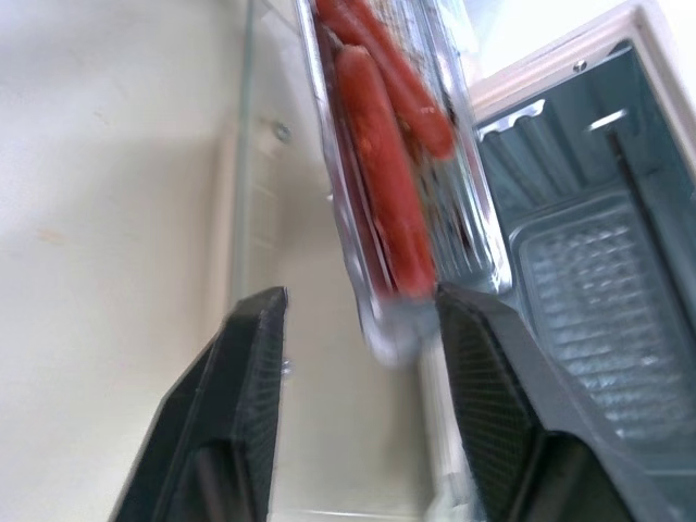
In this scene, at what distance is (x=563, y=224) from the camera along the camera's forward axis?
0.45 m

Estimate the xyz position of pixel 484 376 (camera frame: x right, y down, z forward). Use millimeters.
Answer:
(24, 19, 71)

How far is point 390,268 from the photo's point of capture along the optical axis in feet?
0.37

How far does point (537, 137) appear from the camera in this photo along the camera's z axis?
14.35 inches

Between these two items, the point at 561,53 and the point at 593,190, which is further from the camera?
the point at 593,190

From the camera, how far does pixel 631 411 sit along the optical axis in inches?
14.86

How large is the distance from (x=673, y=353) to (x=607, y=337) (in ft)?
0.17

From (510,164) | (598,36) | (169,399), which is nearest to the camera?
(169,399)

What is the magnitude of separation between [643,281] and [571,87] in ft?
0.65

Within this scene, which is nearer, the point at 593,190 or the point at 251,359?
the point at 251,359

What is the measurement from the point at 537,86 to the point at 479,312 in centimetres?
30.5

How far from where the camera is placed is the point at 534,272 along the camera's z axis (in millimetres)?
465

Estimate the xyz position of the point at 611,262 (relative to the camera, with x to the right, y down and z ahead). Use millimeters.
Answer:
(261, 3, 411)

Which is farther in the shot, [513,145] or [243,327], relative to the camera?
[513,145]

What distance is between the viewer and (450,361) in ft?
0.29

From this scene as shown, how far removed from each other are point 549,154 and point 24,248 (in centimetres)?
38.7

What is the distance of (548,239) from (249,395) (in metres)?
0.47

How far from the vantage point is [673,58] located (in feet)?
0.81

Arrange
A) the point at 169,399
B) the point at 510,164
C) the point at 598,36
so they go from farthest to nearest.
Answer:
the point at 510,164, the point at 598,36, the point at 169,399

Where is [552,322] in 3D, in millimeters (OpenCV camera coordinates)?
(220, 65, 445)

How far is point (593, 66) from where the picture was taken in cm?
29.2

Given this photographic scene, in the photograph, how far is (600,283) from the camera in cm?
41.9
